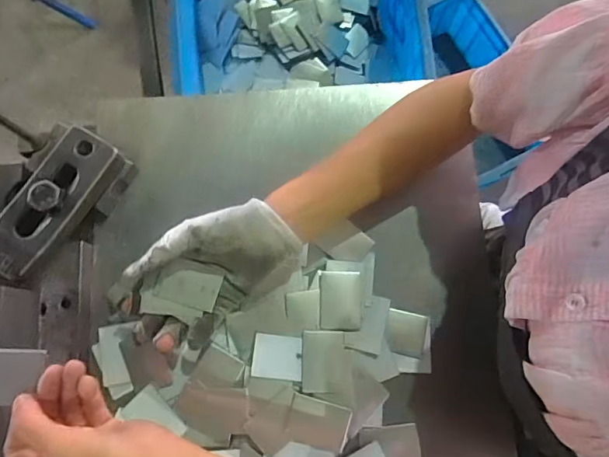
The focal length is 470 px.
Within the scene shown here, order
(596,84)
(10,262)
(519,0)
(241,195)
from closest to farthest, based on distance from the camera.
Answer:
(596,84) < (10,262) < (241,195) < (519,0)

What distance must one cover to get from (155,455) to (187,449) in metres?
0.020

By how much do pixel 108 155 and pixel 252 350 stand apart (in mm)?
202

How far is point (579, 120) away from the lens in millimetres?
295

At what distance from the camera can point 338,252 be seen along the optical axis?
1.357 ft

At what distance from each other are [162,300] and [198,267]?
1.45 inches

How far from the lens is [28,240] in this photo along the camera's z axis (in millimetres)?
377

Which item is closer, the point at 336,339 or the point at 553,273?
the point at 553,273

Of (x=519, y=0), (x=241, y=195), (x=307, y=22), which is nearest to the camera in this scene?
(x=241, y=195)

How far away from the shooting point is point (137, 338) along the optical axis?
1.173 feet

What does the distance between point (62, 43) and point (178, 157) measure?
1.155 metres

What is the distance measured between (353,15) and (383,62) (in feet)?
0.268

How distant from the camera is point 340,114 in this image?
458 millimetres

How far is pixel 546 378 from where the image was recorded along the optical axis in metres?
0.267

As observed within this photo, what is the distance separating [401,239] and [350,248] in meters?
0.047

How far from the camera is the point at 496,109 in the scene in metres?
0.346

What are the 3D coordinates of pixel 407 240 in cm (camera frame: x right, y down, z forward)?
(9.1, 1.1, 41.9)

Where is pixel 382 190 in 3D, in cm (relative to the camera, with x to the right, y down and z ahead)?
(6.3, -3.1, 38.3)

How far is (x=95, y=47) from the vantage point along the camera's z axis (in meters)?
1.350

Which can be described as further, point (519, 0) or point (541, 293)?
point (519, 0)

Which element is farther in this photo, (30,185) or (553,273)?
(30,185)

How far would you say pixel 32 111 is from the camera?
1293 millimetres

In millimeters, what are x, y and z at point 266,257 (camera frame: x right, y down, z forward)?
(-29, 22, 358)
